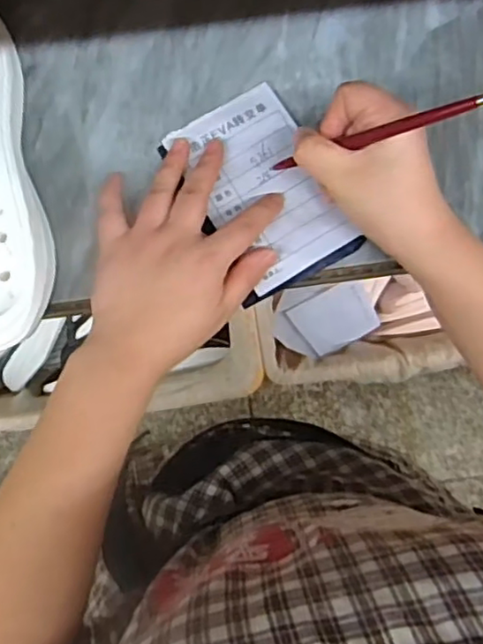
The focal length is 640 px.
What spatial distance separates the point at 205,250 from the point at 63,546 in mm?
185

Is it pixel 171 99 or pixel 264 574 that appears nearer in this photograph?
pixel 264 574

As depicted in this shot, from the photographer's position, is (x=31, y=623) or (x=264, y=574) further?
(x=31, y=623)

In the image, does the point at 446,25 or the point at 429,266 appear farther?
the point at 446,25

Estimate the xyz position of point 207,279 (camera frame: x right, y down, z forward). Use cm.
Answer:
(-2.2, -2.7, 38.8)

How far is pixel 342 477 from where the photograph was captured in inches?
19.03

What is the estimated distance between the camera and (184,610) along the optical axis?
0.26m

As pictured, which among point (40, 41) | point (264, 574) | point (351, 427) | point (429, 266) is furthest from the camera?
point (351, 427)

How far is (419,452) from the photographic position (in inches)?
54.39

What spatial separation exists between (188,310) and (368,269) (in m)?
0.13

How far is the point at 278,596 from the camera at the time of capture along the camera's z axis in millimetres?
251

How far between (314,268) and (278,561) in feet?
0.66

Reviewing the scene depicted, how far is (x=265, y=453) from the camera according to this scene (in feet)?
1.62

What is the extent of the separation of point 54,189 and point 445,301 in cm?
26.2

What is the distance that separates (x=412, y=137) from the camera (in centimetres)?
37.0

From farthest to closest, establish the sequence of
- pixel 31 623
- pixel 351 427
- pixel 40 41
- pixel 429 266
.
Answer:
pixel 351 427
pixel 40 41
pixel 429 266
pixel 31 623

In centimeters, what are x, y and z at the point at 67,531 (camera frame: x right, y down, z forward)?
(-9.2, 11.0, 33.6)

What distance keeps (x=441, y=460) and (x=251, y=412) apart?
1.312 ft

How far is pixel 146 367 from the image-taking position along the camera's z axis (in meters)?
0.37

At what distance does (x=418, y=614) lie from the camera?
0.23 m

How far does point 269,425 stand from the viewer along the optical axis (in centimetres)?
55.5

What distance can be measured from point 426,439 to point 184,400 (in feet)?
2.30

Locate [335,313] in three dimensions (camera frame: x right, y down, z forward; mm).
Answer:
(141, -15, 981)
